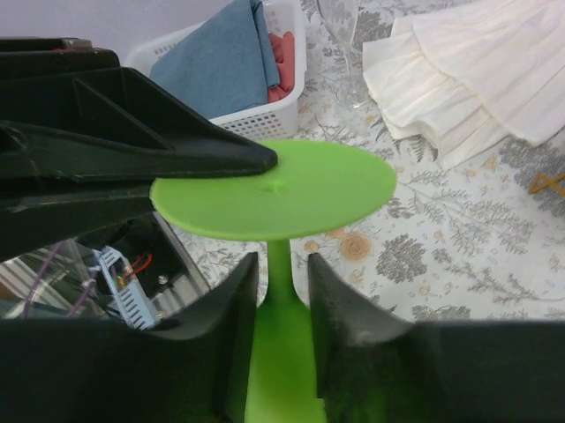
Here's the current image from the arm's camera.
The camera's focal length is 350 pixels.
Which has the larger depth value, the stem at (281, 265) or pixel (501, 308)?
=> Pixel (501, 308)
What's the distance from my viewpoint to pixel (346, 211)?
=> Approx. 91mm
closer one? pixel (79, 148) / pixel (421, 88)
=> Pixel (79, 148)
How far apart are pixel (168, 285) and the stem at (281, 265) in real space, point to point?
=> Approx. 425mm
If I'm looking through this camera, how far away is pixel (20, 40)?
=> Approx. 124mm
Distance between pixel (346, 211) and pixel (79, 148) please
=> Approx. 80mm
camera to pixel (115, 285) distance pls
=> Approx. 541mm
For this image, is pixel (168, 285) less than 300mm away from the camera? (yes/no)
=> No
